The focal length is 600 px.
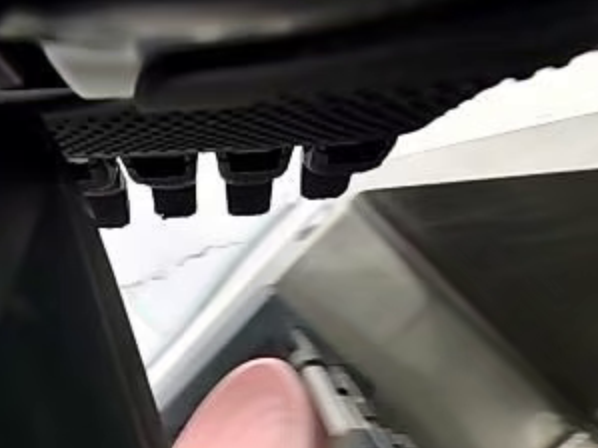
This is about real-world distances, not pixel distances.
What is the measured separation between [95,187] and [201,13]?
0.241 ft

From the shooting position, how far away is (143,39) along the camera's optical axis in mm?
51

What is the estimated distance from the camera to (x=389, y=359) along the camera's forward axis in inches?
13.66

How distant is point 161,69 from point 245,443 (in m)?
0.210

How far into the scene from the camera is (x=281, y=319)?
331 millimetres

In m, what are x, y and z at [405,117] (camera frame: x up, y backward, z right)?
(0.012, -0.077, 0.012)

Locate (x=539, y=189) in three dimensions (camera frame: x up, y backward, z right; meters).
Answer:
(0.008, -0.185, 0.065)

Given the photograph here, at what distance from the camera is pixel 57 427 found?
5.1 centimetres

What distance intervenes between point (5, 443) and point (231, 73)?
3.8cm

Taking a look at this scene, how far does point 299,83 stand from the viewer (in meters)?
0.058

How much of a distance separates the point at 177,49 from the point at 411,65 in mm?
20

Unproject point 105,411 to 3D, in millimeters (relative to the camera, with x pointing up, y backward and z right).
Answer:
(-18, -56, -19)

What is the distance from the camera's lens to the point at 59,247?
0.177 feet

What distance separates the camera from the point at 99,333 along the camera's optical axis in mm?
57

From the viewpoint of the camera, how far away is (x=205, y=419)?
0.270 m

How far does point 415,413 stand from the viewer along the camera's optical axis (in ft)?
1.160
